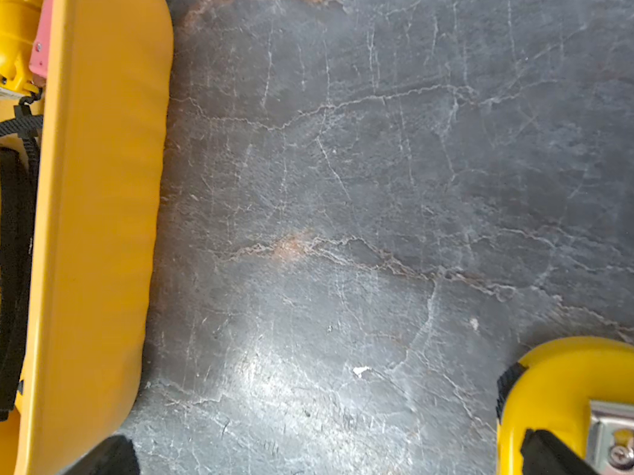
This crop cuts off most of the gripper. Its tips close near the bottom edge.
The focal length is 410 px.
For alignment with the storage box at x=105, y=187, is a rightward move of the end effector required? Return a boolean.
False
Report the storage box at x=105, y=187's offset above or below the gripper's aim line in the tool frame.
Up: 32 millimeters.
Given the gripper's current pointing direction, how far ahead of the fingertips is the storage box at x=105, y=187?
90 millimeters.
